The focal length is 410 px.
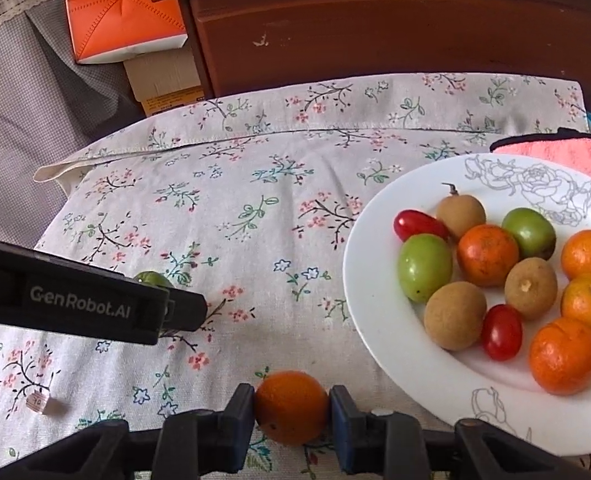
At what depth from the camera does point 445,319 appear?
0.525ft

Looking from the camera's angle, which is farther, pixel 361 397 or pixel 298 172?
pixel 298 172

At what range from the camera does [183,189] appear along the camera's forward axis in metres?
0.318

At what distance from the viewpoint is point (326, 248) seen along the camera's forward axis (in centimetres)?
23.9

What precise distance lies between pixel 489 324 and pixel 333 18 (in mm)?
313

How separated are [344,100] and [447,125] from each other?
94mm

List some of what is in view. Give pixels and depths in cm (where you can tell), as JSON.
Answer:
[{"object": "green fruit", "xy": [152, 279]}, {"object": "plate", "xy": [386, 363], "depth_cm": 16.1}]

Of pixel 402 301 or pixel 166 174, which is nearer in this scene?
pixel 402 301

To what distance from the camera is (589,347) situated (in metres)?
0.128

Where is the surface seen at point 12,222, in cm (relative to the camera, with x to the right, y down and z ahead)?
(-42.9, -4.2, 52.1)

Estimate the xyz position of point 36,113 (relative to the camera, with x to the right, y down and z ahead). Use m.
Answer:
(-0.348, -0.186, 0.461)

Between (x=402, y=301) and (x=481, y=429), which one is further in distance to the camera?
(x=402, y=301)

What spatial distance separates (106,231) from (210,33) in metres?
0.220

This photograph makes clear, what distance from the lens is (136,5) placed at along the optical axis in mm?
423

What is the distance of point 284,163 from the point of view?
0.322 meters

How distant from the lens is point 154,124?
0.397 metres

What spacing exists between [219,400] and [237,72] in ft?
1.084

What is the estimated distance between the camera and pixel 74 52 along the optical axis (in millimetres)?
455
